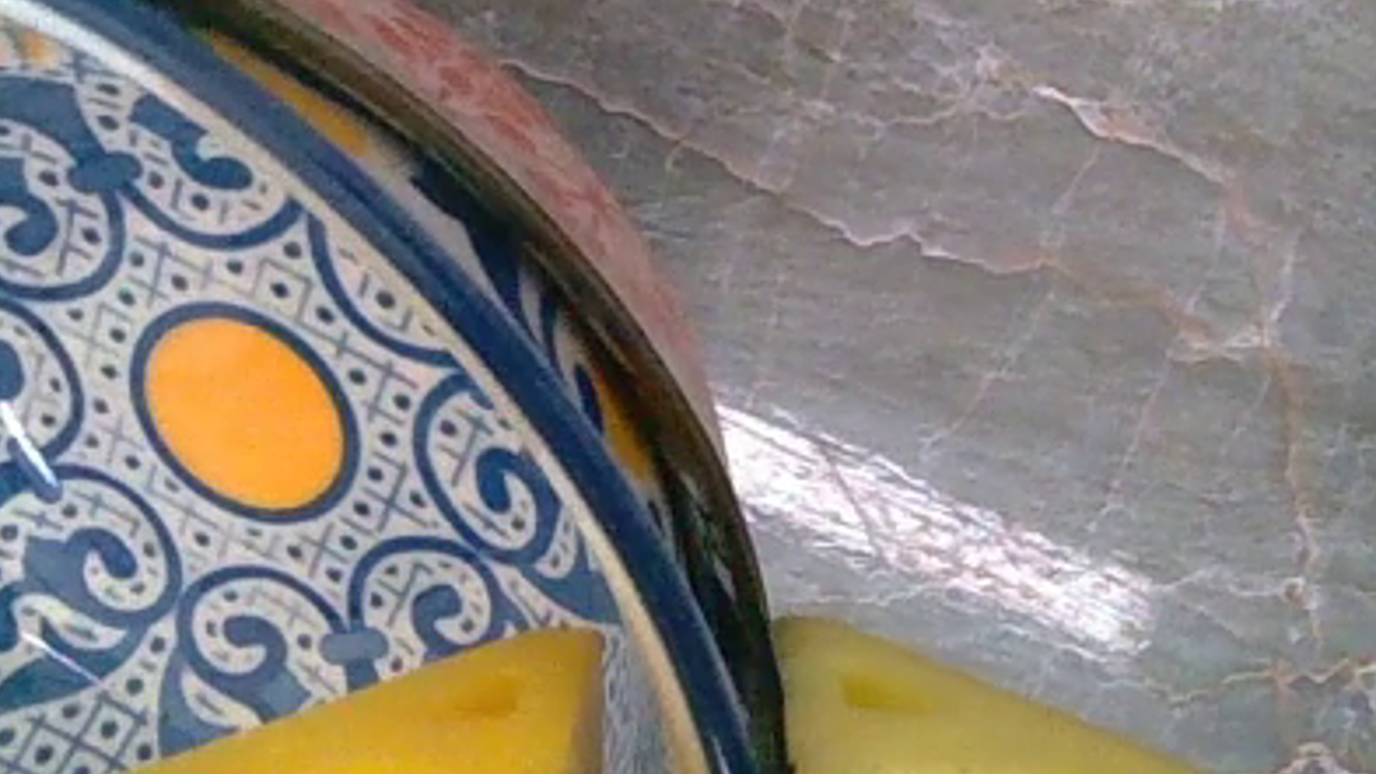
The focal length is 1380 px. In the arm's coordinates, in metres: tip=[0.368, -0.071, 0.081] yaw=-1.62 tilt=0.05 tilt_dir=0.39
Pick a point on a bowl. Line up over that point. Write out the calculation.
Bowl: pixel (36, 422)
Spot straight below the gripper: (678, 255)
Gap right in the image ~ -0.067 m
Gap up in the image ~ -0.007 m
Image right, in the arm's axes = (cos(yaw), sin(yaw)) = (cos(-1.62), sin(-1.62)) = (-0.049, -0.999)
Image up, in the arm's axes = (-sin(yaw), cos(yaw)) = (0.999, -0.049)
Move = gap right * image right + gap up * image up = -0.067 * (-0.049, -0.999) + (-0.007) * (0.999, -0.049) = (-0.004, 0.067) m
Target = tip + move = (0.368, -0.071) + (-0.004, 0.067) = (0.364, -0.004) m
Distance to move = sqrt((-0.004)**2 + 0.067**2) = 0.067 m
Lined up before moving (within 0.02 m)? 0.067 >= 0.02, so no
